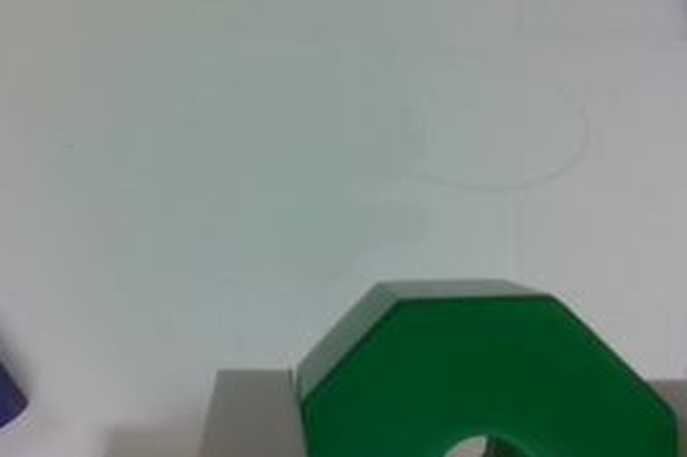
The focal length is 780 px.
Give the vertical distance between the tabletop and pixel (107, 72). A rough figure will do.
It's 0 centimeters up.
